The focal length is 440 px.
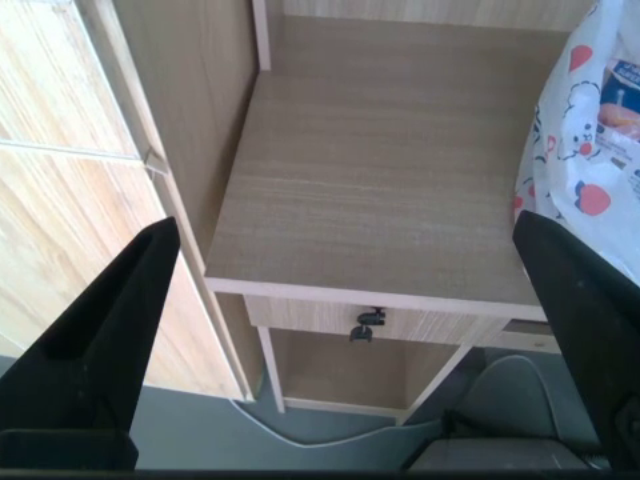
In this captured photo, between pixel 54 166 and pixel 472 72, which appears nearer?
pixel 54 166

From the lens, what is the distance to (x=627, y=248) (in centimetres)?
37.0

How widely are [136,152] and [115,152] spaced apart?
0.018 meters

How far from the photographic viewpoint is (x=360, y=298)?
0.425 metres

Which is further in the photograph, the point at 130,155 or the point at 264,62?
the point at 264,62

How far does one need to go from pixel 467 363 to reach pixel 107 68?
1.047m

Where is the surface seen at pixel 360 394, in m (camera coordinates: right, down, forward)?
(0.085, 0.330, 0.947)

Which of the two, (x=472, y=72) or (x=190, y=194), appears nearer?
(x=190, y=194)

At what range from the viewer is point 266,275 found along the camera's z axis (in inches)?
16.69

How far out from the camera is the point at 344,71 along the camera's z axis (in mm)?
617

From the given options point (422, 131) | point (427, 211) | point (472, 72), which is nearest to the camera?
point (427, 211)

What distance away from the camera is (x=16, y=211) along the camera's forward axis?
445 millimetres

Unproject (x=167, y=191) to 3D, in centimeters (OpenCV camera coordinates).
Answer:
(-14.1, -4.4, 40.6)

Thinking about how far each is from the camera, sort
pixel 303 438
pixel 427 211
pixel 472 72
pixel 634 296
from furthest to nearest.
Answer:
pixel 303 438
pixel 472 72
pixel 427 211
pixel 634 296

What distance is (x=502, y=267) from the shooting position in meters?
0.441

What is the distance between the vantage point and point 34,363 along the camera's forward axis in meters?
0.076

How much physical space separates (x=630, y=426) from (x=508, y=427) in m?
1.091

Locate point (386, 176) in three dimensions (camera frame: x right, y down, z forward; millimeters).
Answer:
(73, -70, 505)

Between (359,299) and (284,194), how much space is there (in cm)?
14.3

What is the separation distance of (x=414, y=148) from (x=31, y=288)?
0.553m

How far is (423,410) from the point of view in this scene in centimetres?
104.2

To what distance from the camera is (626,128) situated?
37.2 centimetres

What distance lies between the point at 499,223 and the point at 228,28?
357 mm
